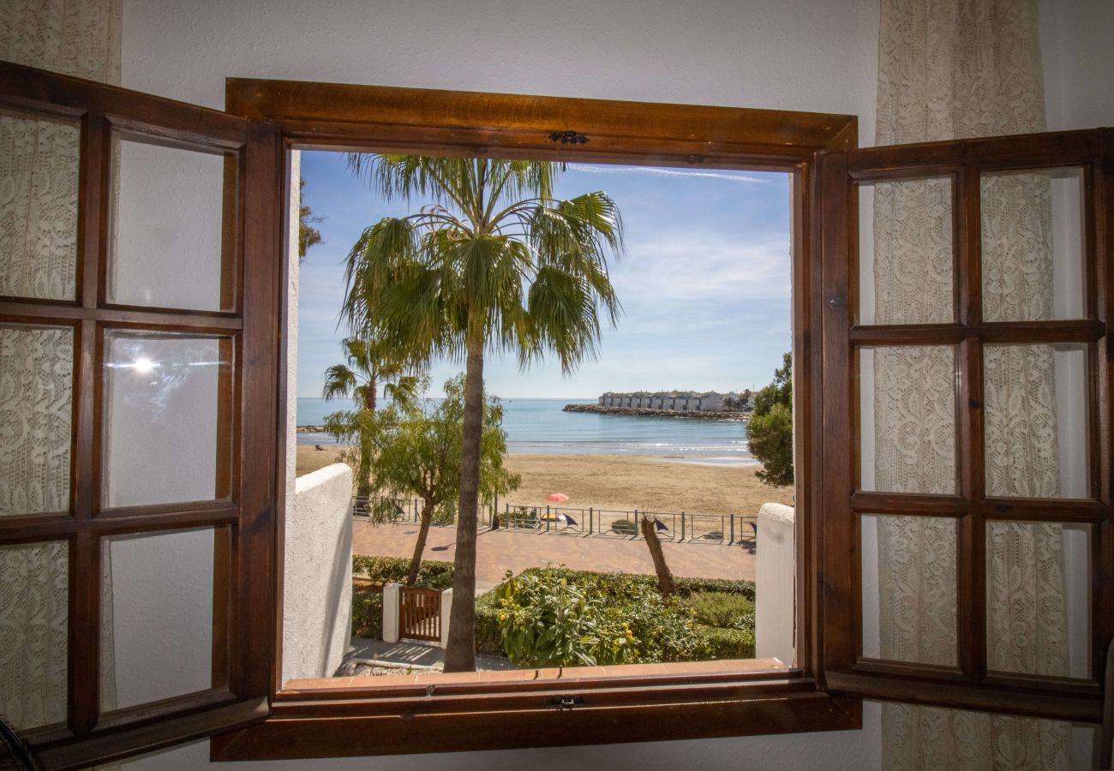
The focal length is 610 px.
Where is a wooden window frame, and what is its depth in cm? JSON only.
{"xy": [578, 691], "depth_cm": 115.6}
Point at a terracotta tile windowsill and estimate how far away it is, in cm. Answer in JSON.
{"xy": [533, 677], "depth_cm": 118.9}
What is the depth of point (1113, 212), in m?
1.05
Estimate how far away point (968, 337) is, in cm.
107.9
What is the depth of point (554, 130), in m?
1.17
